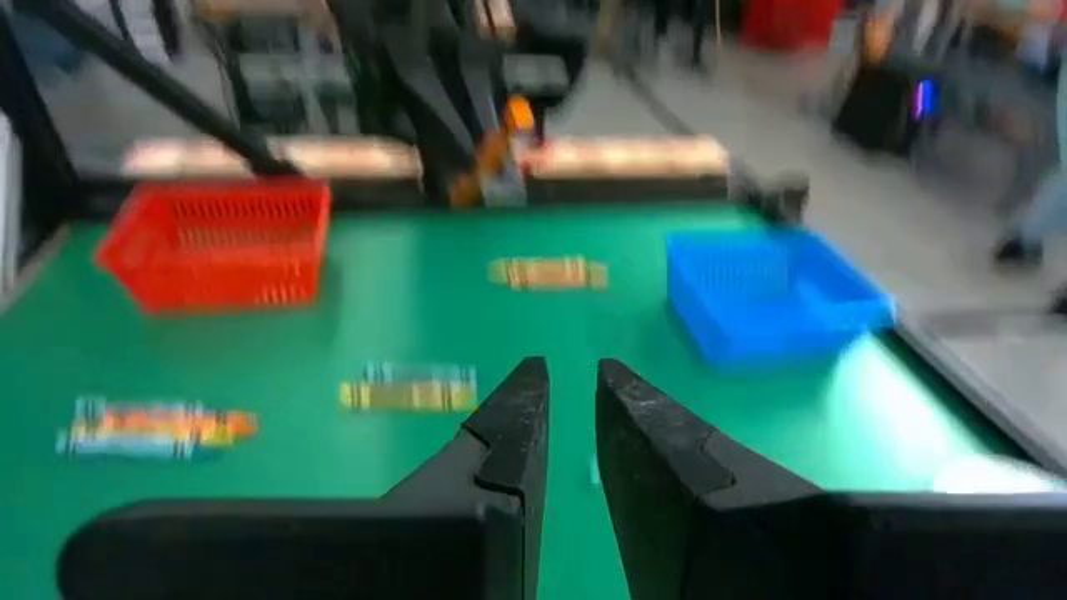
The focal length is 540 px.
The blue basket at (772, 299) is fixed in place; which horizontal direction should the red basket at (187, 239) be shifted to reach it?
=> right
Hey, can you tell me if the blue basket at (772, 299) is wider than 0.3 metres?
=> no
